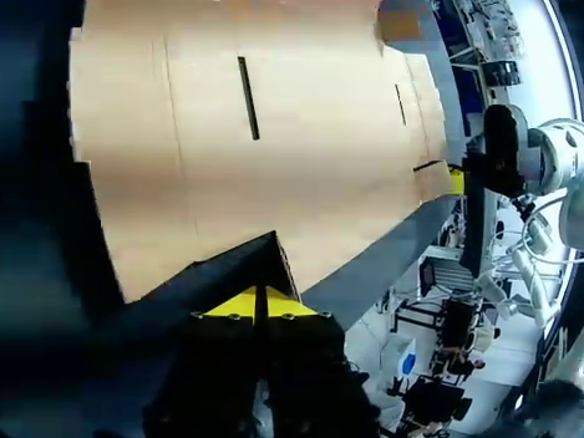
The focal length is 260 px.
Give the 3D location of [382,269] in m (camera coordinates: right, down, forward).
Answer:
(0.084, 0.047, 0.229)

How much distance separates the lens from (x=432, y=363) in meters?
4.375

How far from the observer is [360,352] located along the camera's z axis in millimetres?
1847

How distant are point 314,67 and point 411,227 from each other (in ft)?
0.654

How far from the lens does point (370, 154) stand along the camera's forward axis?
0.639 ft

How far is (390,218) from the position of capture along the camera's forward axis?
225 mm

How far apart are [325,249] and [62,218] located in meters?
0.142

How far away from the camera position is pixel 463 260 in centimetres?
119.9

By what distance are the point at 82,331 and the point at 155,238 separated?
0.173 ft

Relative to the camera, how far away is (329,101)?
15.7 cm

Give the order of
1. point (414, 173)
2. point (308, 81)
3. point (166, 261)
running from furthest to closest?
point (414, 173), point (308, 81), point (166, 261)

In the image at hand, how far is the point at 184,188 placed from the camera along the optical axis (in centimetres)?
10.0

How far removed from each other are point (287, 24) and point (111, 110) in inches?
4.56

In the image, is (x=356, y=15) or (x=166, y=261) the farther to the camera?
(x=356, y=15)

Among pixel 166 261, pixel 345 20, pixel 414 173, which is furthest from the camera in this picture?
pixel 414 173

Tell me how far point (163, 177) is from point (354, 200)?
12.9 centimetres

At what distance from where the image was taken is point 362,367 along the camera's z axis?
193.4 cm

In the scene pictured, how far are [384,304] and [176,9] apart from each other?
215.9 centimetres

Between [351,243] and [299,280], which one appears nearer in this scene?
[299,280]

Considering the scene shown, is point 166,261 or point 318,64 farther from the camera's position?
point 318,64

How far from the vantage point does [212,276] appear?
113 mm

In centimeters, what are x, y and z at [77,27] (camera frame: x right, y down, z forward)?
(-8.3, -7.4, 5.6)

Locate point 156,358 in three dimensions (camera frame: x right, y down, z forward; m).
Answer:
(-0.059, 0.066, 0.096)
